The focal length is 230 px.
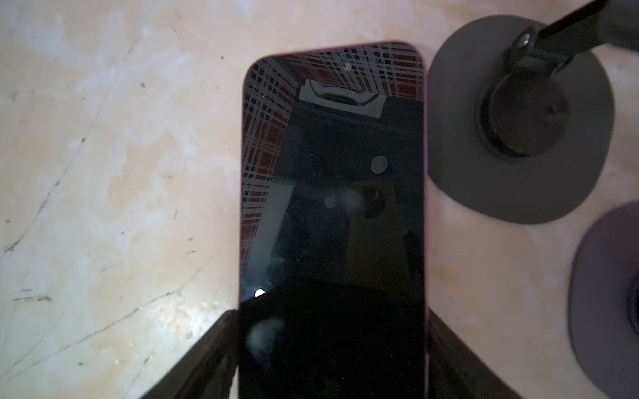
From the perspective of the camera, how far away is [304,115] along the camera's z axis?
0.10 metres

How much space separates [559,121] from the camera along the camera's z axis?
9.1 cm

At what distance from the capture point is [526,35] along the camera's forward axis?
87 mm

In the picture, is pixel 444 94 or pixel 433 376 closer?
pixel 433 376

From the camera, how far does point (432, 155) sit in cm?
9.8

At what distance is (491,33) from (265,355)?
15.9 centimetres

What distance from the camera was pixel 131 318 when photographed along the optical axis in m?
0.10

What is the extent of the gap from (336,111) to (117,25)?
0.11 m

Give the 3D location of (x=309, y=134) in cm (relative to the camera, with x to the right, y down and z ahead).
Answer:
(-0.4, -2.5, 9.6)

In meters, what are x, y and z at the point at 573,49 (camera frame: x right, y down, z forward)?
(0.092, -0.051, 0.080)

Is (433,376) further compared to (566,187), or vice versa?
(566,187)

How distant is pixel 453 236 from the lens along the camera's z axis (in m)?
0.10

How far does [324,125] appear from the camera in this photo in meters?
0.10

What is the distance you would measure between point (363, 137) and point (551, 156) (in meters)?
0.08

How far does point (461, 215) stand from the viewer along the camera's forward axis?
9.8 cm

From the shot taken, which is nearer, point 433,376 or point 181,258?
point 433,376

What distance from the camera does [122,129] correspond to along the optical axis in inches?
4.10

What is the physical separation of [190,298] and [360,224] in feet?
0.26

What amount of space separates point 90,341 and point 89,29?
129 millimetres

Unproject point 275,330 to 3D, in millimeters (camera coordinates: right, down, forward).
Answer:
(-17, 48, 92)

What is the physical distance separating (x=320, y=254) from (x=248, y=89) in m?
0.07
